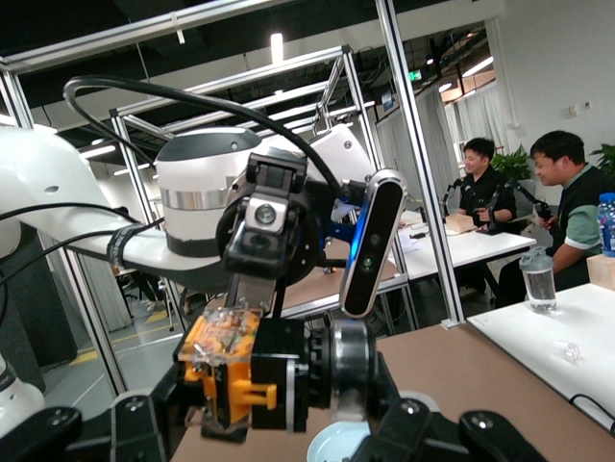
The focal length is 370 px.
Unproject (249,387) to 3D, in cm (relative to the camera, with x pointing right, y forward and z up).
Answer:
(-1.9, 11.9, -5.0)

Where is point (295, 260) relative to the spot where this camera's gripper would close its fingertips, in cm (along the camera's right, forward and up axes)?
(0.3, 3.2, 4.5)

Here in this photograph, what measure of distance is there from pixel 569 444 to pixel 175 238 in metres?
0.817

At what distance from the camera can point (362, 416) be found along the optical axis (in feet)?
0.411

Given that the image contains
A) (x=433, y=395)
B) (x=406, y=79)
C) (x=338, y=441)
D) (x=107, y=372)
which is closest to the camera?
(x=338, y=441)

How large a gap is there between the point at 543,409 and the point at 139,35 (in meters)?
1.462

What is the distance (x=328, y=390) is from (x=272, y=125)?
0.133 m

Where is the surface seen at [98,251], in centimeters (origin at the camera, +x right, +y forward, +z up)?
(-22.5, 39.4, -2.0)

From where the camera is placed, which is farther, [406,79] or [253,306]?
[406,79]

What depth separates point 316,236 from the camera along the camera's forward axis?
0.642ft

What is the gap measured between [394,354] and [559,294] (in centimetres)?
64.0

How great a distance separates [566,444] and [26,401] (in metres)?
0.925

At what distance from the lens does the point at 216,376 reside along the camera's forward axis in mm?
118

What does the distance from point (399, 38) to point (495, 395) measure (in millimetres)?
1033

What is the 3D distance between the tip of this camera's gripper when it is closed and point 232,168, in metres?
0.156

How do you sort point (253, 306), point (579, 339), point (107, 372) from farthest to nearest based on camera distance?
point (107, 372)
point (579, 339)
point (253, 306)

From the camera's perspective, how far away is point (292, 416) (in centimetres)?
12.1

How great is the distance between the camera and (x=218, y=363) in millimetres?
118

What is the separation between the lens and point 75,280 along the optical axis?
1197 mm

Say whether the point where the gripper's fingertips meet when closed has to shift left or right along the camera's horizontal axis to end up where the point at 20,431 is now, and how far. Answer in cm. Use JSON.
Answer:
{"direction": "left", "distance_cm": 6.6}

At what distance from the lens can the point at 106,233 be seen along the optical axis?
391 mm

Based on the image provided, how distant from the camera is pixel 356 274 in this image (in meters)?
0.204

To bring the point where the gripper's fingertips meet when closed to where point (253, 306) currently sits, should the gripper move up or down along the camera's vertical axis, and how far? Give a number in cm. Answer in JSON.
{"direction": "up", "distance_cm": 3.0}

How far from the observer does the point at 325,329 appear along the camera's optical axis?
142 mm

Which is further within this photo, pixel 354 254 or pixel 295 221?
pixel 354 254

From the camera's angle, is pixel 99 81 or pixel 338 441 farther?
pixel 338 441

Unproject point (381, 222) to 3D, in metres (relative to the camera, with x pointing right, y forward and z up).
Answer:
(0.038, 0.196, 0.005)
